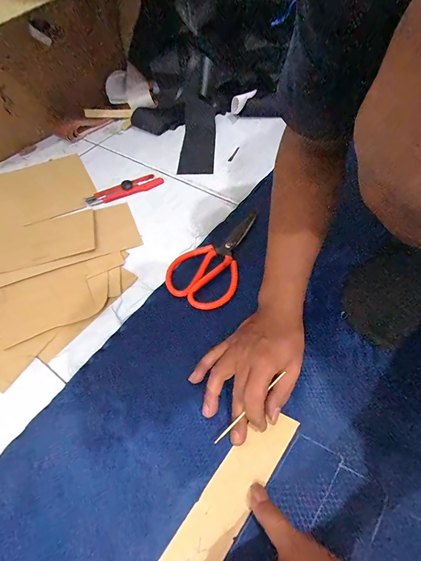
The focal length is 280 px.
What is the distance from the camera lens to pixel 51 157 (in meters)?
0.661

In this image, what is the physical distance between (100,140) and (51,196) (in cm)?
20.4

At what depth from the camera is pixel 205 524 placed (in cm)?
27.3

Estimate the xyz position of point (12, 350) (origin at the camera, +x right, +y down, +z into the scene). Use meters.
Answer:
(-0.268, 0.094, 0.382)

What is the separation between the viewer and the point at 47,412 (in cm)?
34.0

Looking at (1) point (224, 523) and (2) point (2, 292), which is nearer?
(1) point (224, 523)

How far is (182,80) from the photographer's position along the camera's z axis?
2.427ft

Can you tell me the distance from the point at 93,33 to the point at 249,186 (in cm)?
48.6

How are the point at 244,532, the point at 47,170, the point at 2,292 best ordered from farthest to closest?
1. the point at 47,170
2. the point at 2,292
3. the point at 244,532

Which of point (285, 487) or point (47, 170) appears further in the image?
point (47, 170)

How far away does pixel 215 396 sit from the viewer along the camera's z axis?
1.041 ft

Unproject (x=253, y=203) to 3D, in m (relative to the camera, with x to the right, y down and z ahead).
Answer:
(0.079, -0.142, 0.518)

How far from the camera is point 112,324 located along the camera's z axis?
1.311 ft

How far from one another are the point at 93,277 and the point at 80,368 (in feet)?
0.471

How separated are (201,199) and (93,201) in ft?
0.672

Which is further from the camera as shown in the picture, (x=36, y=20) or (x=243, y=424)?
(x=36, y=20)

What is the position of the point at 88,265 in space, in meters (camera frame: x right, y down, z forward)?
(-0.195, -0.023, 0.453)

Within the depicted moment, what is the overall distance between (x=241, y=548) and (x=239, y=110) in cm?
78.3

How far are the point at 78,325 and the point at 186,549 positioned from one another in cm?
28.4

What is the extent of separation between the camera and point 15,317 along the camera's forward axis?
40.9 centimetres

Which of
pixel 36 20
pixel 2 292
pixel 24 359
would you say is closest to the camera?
pixel 24 359

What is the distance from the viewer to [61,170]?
69.8 centimetres

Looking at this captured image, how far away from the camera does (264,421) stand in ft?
0.987
